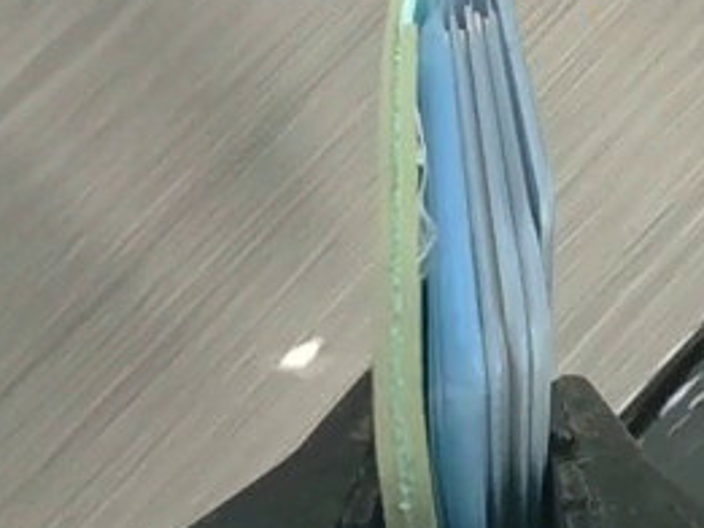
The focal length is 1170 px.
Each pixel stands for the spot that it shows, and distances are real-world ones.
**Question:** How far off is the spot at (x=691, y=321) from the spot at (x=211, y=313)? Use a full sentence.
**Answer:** The spot at (x=691, y=321) lies at a distance from the spot at (x=211, y=313) of about 0.176 m.

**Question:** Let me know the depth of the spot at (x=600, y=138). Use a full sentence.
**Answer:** Seen from the camera, the spot at (x=600, y=138) lies at a depth of 0.422 m.

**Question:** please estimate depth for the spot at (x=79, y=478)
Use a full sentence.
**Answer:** The spot at (x=79, y=478) has a depth from the camera of 0.397 m.

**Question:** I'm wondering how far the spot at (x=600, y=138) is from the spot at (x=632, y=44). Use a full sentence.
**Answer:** The spot at (x=600, y=138) lies at a distance from the spot at (x=632, y=44) of about 0.038 m.

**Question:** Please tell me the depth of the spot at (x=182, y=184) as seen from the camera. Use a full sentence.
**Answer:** The spot at (x=182, y=184) has a depth from the camera of 0.400 m.

